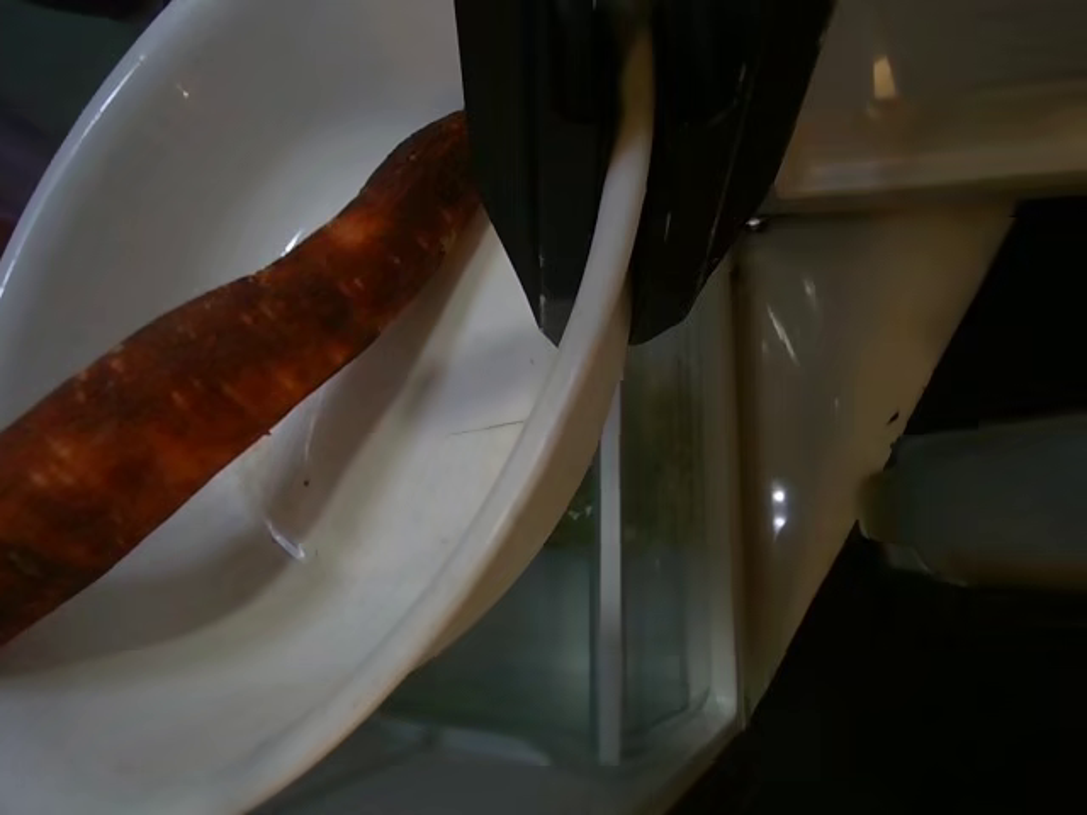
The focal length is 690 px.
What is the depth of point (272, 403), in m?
0.13
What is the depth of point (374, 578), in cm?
13.5
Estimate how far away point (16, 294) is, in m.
0.16
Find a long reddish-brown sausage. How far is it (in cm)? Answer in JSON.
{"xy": [104, 459], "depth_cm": 11.6}
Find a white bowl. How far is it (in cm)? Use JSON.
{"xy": [398, 450], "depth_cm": 14.4}
